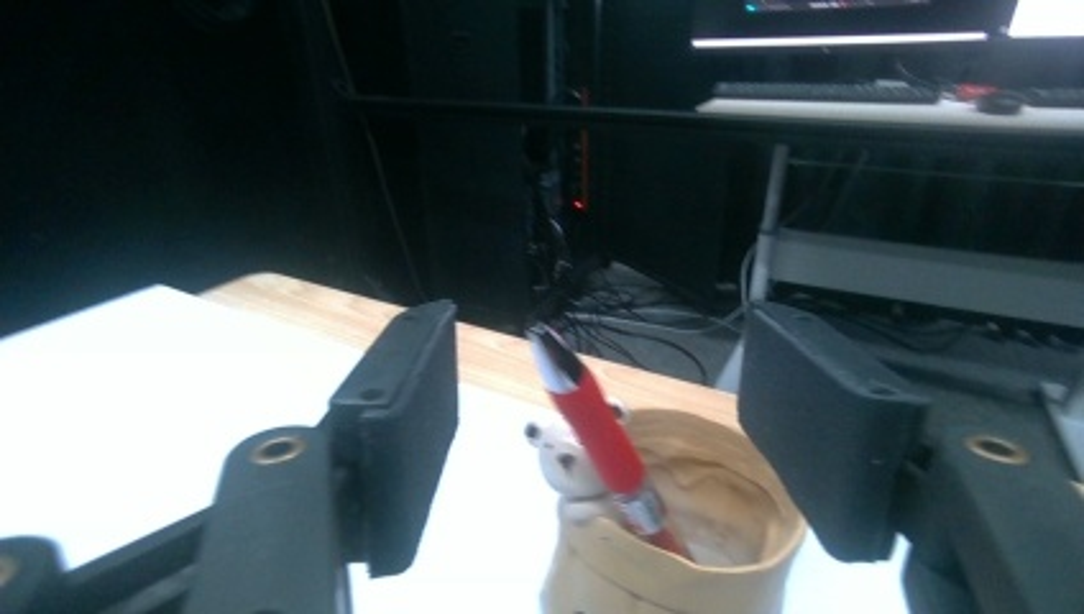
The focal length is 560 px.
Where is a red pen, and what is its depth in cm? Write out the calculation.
Pixel: (571, 382)
Edges: (590, 454), (625, 433)
Span in the image = sqrt((625 - 590)**2 + (454 - 433)**2) = 41 px
Real span ~ 1.2 cm
Distance from the camera = focal length * real span / span in the image = 560 * 1.2 / 41 = 16.4 cm
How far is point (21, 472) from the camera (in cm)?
29.1
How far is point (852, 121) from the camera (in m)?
0.850
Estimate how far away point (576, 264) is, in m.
2.009
